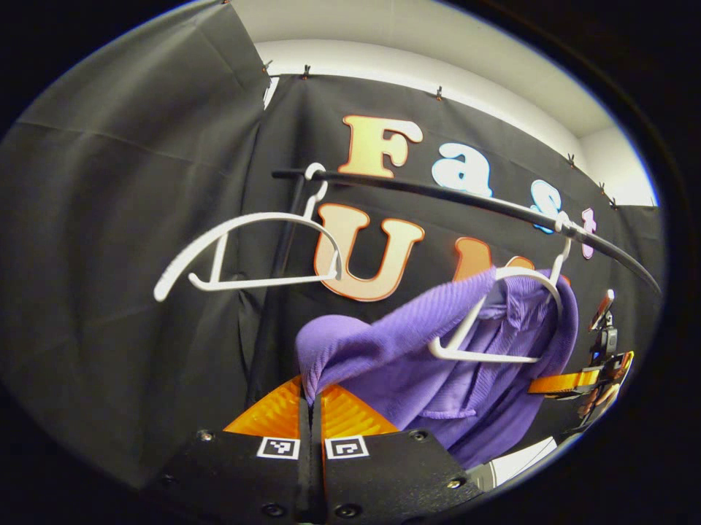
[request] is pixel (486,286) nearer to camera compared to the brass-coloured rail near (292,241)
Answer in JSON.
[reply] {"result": null}
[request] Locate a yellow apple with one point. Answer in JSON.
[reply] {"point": null}
